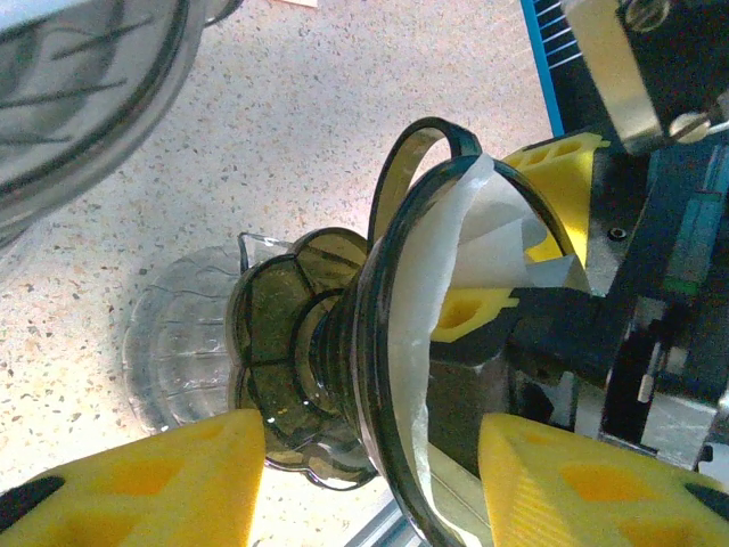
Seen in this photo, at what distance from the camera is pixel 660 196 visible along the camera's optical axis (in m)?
0.11

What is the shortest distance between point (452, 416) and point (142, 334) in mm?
144

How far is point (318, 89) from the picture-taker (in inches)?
12.25

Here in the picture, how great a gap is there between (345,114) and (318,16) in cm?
7.2

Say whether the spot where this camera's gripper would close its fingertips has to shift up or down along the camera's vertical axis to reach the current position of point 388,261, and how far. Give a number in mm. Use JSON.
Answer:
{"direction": "up", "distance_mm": 37}

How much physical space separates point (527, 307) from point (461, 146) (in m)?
0.05

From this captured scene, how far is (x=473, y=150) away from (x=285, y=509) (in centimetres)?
22.6

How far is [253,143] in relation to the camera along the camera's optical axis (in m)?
0.27

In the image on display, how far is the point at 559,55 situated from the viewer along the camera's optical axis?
0.61 m

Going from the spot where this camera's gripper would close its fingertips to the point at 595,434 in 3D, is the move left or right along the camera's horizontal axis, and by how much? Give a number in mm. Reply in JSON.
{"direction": "right", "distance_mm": 47}

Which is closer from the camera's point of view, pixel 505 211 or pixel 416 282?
pixel 416 282

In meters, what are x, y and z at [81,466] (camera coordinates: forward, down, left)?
(0.066, 0.029, 0.043)

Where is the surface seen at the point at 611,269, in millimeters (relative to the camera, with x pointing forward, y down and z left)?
(167, -1, -94)

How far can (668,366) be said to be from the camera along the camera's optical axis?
86mm

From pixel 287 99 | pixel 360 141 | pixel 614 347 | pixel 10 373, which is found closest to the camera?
pixel 614 347

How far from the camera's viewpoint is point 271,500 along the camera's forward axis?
0.25 m

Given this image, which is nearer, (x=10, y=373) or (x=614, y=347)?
(x=614, y=347)

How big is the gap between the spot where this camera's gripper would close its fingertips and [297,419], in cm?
6.6

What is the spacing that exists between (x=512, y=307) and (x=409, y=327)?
29 mm

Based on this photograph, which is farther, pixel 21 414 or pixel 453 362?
pixel 21 414

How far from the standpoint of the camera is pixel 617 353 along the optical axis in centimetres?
8.4

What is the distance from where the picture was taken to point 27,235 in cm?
18.8

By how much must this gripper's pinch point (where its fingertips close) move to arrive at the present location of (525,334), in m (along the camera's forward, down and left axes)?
(0.001, -0.021, -0.033)

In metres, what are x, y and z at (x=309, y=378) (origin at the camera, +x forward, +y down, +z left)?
(0.156, 0.037, 0.019)

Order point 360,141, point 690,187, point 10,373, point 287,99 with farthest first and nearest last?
1. point 360,141
2. point 287,99
3. point 10,373
4. point 690,187

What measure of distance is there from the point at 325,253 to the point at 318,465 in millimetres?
76

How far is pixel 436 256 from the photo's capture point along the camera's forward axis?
9.2 centimetres
